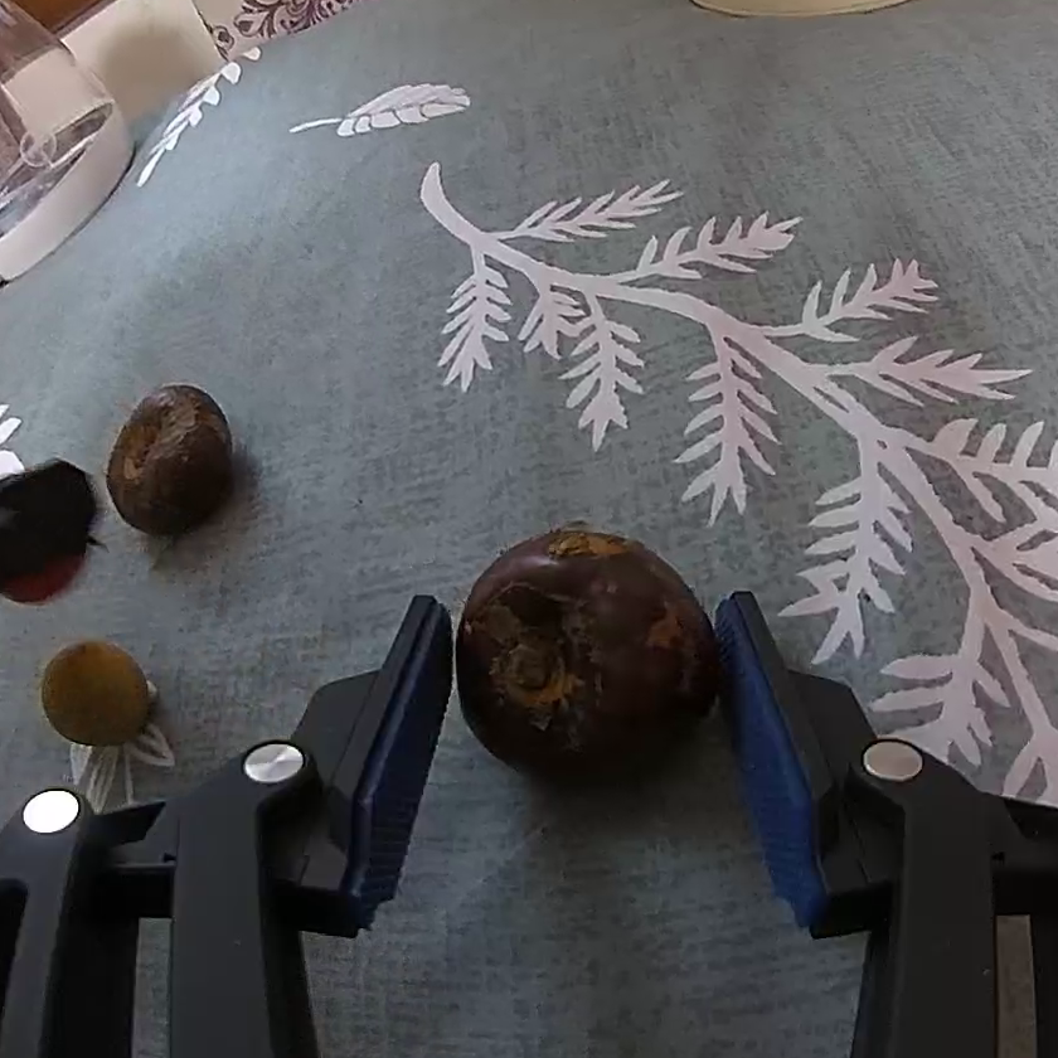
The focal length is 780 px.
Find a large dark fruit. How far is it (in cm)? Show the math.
Location: (586, 651)
Opposite edges: (456, 654), (716, 654)
Span in the image = 716 − 456 = 260 px
Actual span ≈ 3.9 cm
Distance from the camera = focal length × actual span ÷ span in the image = 780 × 3.9 ÷ 260 = 11.7 cm
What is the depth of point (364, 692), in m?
0.094
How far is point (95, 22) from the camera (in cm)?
52.0
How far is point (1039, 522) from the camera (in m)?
0.123
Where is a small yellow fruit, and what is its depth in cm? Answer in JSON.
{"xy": [96, 690], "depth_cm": 14.3}
